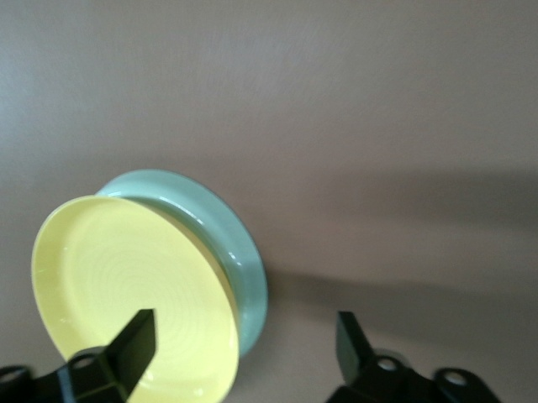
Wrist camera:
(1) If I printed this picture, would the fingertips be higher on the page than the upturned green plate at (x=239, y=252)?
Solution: No
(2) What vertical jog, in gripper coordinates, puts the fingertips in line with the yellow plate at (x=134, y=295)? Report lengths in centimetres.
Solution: Down 2.6 centimetres
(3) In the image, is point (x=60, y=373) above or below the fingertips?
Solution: Below
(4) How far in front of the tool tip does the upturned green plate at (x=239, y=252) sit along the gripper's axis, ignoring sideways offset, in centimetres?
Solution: About 6.6 centimetres
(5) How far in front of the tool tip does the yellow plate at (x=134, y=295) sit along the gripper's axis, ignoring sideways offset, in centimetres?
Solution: About 9.5 centimetres
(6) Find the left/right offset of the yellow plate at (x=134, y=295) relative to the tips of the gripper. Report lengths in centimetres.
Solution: Left 9.8 centimetres
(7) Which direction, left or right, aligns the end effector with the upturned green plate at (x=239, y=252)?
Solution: Left
